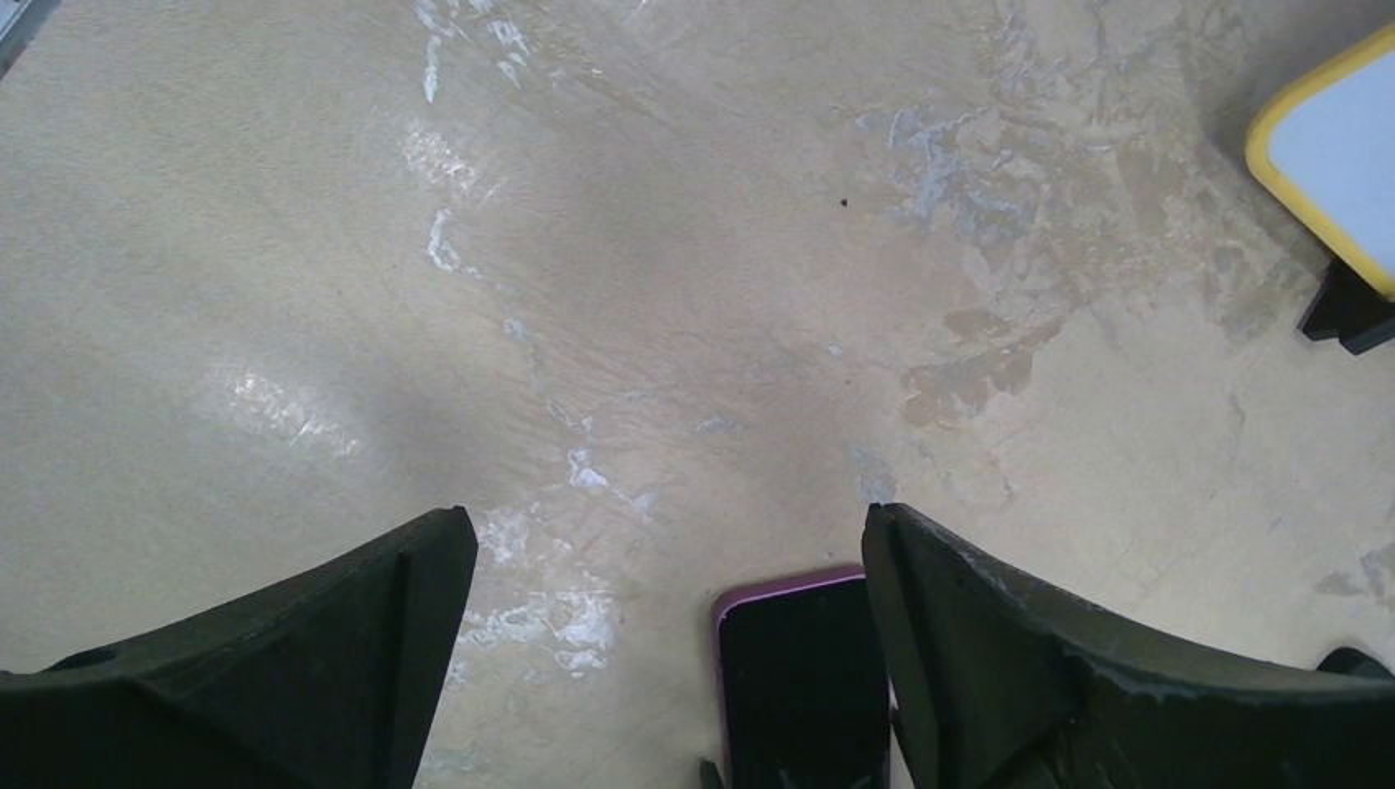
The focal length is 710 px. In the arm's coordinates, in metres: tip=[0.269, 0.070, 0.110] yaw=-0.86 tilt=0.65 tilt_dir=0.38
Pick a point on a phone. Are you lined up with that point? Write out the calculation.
Phone: at (801, 666)
Going straight down, the gripper lands at: (614, 411)
Error right in the picture: about 0.071 m
Error up in the picture: about -0.106 m
Picture right, in the arm's axes = (cos(yaw), sin(yaw)) = (cos(-0.86), sin(-0.86)) = (0.652, -0.758)
Picture up, in the arm's axes = (-sin(yaw), cos(yaw)) = (0.758, 0.652)
Move = error right * picture right + error up * picture up = 0.071 * (0.652, -0.758) + (-0.106) * (0.758, 0.652) = (-0.034, -0.123) m
Target = tip + move = (0.269, 0.070) + (-0.034, -0.123) = (0.235, -0.053) m
Distance to move = sqrt((-0.034)^2 + (-0.123)^2) = 0.128 m
Lined up (within 0.02 m)? 0.128 >= 0.02, so no
